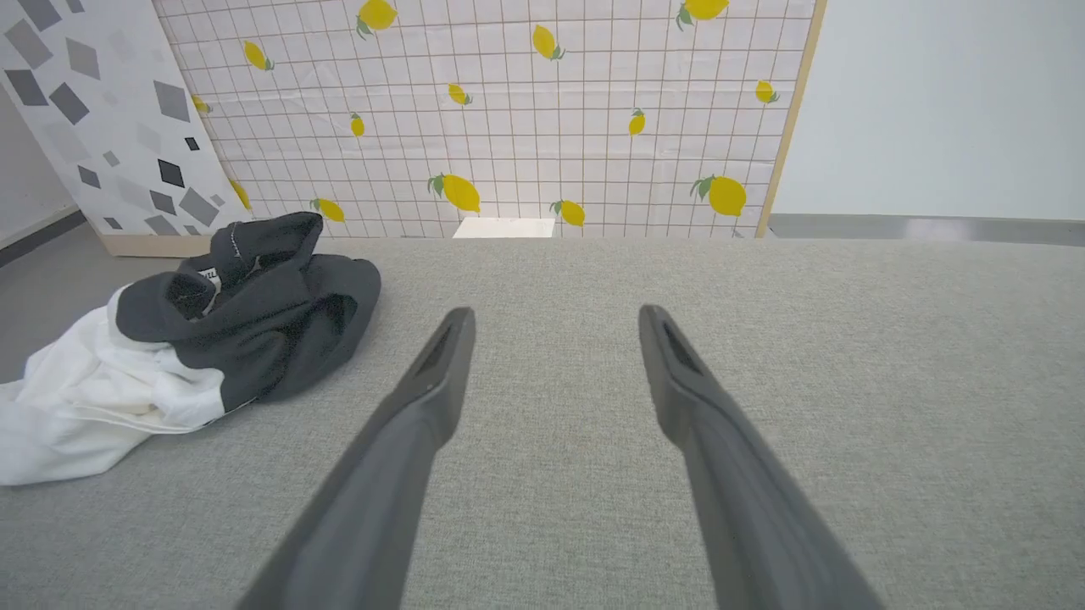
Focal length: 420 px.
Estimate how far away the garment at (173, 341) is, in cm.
27.4
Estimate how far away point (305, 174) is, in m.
0.95
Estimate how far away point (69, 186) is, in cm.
102.6
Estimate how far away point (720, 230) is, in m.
0.91
